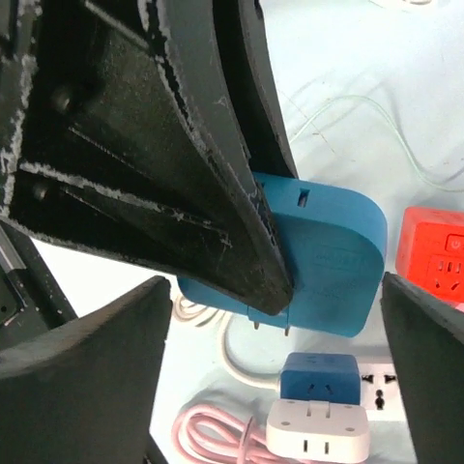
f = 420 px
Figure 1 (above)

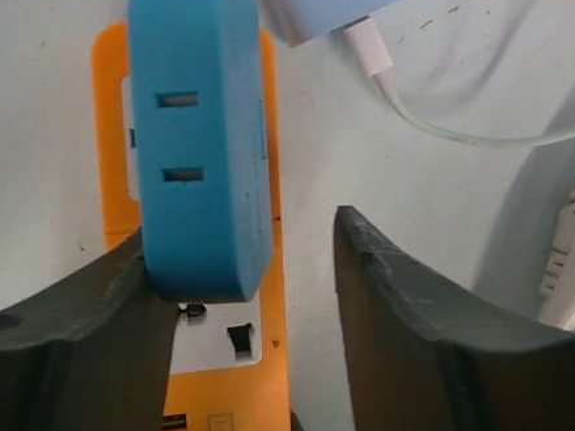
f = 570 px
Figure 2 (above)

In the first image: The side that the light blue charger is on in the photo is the right.
